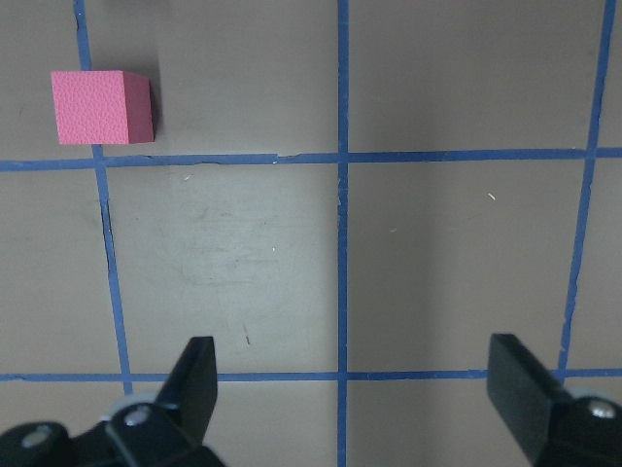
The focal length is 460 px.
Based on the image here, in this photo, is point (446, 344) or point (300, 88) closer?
point (300, 88)

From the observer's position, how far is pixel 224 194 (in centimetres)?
45.3

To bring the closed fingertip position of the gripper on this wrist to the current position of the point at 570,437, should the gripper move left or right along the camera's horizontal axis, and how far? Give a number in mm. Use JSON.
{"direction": "right", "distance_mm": 38}

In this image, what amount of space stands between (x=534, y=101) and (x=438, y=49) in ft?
0.339

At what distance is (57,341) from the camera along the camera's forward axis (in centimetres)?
49.4

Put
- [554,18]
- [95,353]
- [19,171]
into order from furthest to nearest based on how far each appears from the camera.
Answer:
[95,353], [19,171], [554,18]

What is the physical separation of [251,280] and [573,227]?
333 mm

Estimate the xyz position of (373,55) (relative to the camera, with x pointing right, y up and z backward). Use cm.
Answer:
(5.0, 16.2, -41.9)

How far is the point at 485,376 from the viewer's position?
1.636ft

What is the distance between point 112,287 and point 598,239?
50.4cm

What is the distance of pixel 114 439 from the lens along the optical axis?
9.1 cm

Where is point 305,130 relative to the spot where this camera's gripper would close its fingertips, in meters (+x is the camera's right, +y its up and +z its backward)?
(-0.024, 0.136, -0.277)

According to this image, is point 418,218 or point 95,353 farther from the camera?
point 95,353

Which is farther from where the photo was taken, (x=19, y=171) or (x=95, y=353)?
(x=95, y=353)

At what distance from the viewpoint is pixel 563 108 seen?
16.87 inches

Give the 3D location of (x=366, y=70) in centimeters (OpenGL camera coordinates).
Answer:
(4.4, 15.0, -42.2)

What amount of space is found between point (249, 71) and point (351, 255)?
8.03 inches

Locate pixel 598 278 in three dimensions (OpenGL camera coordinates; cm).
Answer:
(29.0, -4.8, -47.0)

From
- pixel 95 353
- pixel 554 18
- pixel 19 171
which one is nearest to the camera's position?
pixel 554 18

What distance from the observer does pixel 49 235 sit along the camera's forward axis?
465mm

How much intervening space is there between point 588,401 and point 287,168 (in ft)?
1.213

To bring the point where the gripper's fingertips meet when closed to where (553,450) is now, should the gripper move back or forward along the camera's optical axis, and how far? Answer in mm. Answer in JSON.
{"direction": "back", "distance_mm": 79}

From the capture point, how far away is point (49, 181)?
1.481ft

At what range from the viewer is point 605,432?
0.298 ft

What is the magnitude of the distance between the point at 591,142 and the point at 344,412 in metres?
0.379

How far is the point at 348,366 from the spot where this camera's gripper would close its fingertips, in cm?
35.6

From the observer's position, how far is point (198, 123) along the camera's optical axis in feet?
1.430
